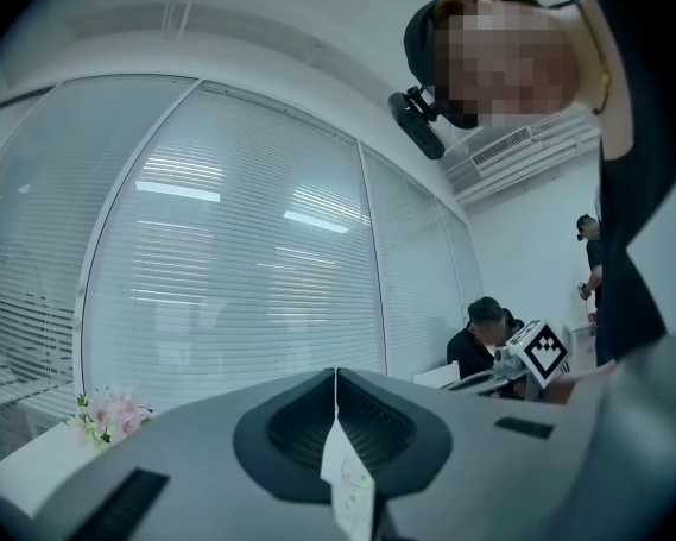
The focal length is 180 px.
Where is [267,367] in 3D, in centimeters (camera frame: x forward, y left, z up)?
(48.8, 21.7, -30.2)

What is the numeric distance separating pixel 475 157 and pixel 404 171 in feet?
4.495

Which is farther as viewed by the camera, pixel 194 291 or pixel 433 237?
pixel 433 237

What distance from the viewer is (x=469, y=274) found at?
5.924 ft

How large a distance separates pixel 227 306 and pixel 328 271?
0.395m

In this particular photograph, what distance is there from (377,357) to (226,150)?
3.613 feet

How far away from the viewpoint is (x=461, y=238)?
195.2 centimetres

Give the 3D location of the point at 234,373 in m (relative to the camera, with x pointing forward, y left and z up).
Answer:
(0.427, 0.299, -0.298)

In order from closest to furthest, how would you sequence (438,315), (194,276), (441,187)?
(194,276), (438,315), (441,187)

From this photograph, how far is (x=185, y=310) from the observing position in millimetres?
401

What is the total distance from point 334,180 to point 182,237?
29.68 inches

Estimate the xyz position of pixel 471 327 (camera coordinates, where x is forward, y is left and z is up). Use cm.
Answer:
(84.1, -74.2, -30.8)

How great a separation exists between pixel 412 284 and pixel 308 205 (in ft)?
2.416

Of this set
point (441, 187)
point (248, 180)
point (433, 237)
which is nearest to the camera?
point (248, 180)

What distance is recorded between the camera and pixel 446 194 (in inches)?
81.19

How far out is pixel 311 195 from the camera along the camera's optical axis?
31.02 inches

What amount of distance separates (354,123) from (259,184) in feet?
3.706

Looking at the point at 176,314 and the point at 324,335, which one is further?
the point at 324,335

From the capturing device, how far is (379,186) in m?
1.142

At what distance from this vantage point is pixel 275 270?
1.956ft

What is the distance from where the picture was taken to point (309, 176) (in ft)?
2.668

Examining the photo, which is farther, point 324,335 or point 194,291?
point 324,335

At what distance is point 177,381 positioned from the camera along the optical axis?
12.93 inches
